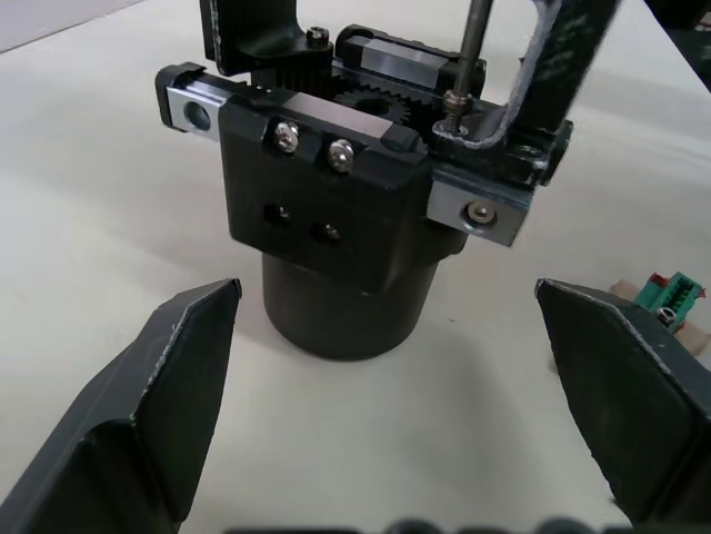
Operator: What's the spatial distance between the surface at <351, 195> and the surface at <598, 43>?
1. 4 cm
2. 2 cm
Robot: 1
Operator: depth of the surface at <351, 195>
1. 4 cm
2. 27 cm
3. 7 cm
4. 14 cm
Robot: 3
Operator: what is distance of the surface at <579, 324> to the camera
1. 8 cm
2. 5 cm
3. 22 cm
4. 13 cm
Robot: 1
